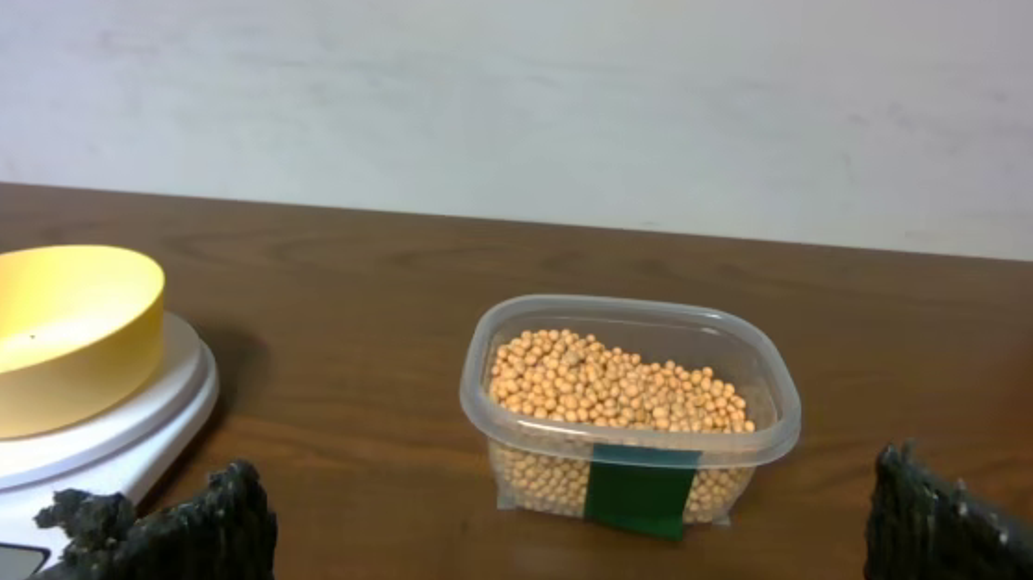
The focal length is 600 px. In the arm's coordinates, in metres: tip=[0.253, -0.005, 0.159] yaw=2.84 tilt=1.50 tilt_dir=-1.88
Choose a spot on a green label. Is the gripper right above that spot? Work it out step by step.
Green label: at (642, 490)
Going straight down, the gripper lands: below the image
Error right in the image ≈ 0.043 m
Error up in the image ≈ 0.133 m
Image right, in the arm's axes = (cos(yaw), sin(yaw)) = (cos(2.84), sin(2.84)) = (-0.955, 0.297)
Image up, in the arm's axes = (-sin(yaw), cos(yaw)) = (-0.297, -0.955)
Move = error right * image right + error up * image up = 0.043 * (-0.955, 0.297) + 0.133 * (-0.297, -0.955) = (-0.081, -0.114) m
New position = tip + move = (0.253, -0.005) + (-0.081, -0.114) = (0.172, -0.119) m
Distance to move = sqrt((-0.081)^2 + (-0.114)^2) = 0.140 m
Lined up (within 0.02 m)? 0.140 >= 0.02, so no
